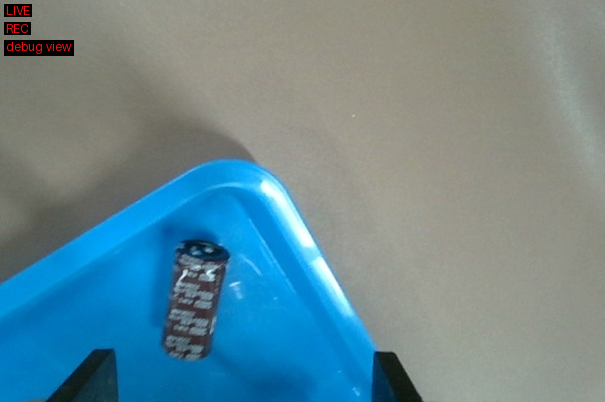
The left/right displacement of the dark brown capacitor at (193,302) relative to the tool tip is 0.03 m to the left.
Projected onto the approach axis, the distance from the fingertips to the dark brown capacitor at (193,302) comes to 0.06 m.
